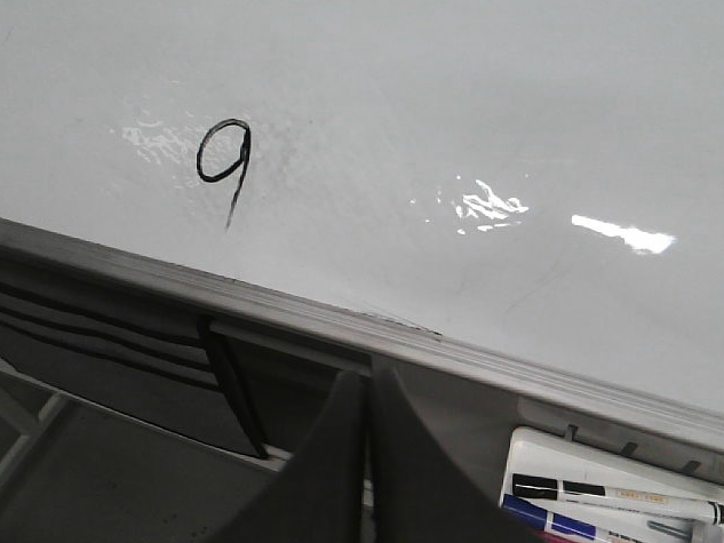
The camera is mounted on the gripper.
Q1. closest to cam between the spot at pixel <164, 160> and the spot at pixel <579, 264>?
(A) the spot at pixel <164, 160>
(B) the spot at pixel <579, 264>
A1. B

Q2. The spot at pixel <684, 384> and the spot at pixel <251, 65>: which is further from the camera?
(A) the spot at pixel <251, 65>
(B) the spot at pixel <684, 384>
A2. A

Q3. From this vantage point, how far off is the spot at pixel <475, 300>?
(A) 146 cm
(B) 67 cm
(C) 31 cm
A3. C

